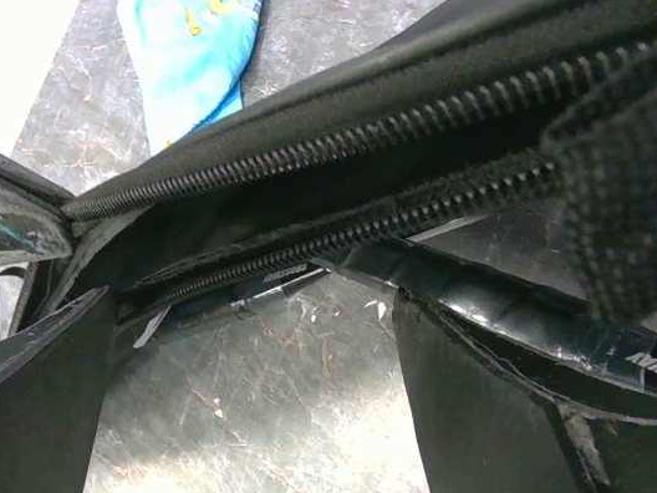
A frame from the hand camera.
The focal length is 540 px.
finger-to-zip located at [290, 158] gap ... 5.8 cm
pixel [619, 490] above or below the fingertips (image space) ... below
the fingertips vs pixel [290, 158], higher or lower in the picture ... lower
